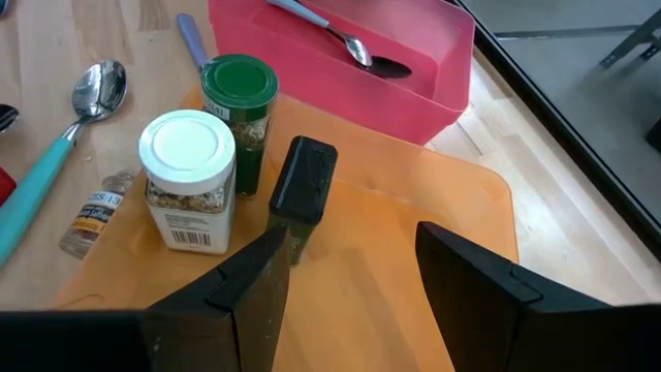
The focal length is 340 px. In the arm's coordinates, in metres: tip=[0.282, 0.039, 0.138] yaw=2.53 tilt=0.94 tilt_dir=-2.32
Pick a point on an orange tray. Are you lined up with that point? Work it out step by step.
Orange tray: pixel (413, 208)
Where the gripper would land if it went straight down: (305, 324)
Offset right in the image ≈ 0.098 m
Offset up in the image ≈ 0.107 m
Image right, in the arm's axes = (cos(yaw), sin(yaw)) = (cos(2.53), sin(2.53)) = (-0.819, 0.574)
Image up, in the arm's axes = (-sin(yaw), cos(yaw)) = (-0.574, -0.819)
Move = offset right * image right + offset up * image up = 0.098 * (-0.819, 0.574) + 0.107 * (-0.574, -0.819) = (-0.142, -0.031) m
Target = tip + move = (0.282, 0.039) + (-0.142, -0.031) = (0.140, 0.008) m
Length of the move = sqrt((-0.142)^2 + (-0.031)^2) = 0.145 m
Lined up (within 0.02 m)? 0.145 >= 0.02, so no
